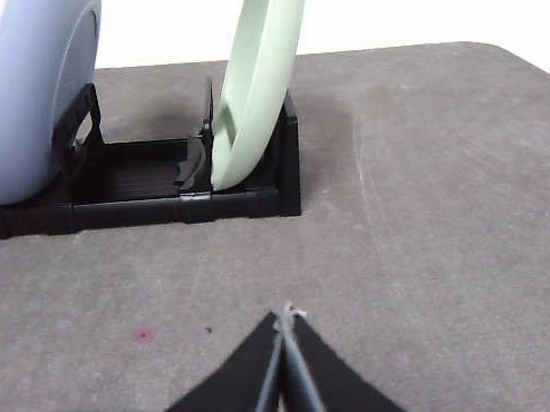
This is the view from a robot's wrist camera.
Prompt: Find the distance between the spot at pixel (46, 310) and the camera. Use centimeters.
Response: ~30.8 cm

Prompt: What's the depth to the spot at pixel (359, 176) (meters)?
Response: ~0.428 m

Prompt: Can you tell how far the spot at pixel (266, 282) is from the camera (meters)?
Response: ~0.321 m

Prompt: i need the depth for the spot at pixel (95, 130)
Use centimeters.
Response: ~44.3 cm

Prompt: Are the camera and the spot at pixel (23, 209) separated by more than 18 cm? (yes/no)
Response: yes

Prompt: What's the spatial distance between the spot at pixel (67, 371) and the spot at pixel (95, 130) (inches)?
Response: ~9.3 in

